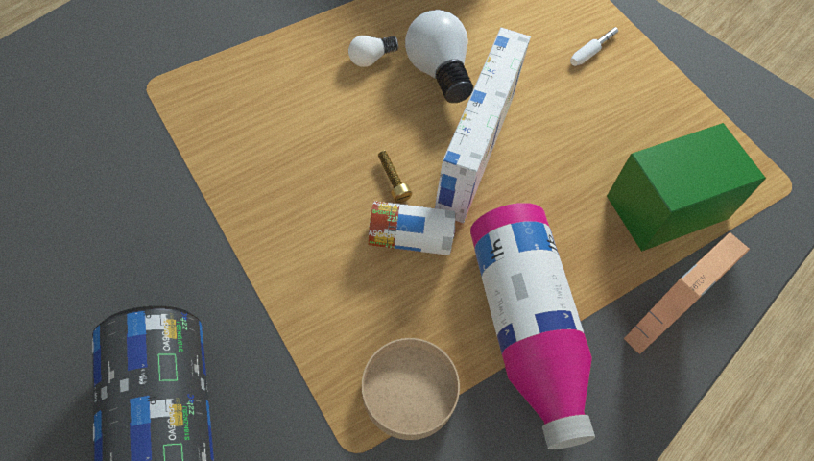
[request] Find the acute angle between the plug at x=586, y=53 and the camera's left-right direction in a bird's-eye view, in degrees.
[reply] 43°
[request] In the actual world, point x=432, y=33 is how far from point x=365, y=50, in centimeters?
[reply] 6.1 centimetres
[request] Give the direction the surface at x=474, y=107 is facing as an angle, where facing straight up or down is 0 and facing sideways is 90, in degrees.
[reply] 0°
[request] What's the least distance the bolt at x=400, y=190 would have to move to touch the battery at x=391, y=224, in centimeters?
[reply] 1.2 centimetres
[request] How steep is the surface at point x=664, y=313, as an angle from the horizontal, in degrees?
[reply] 90°
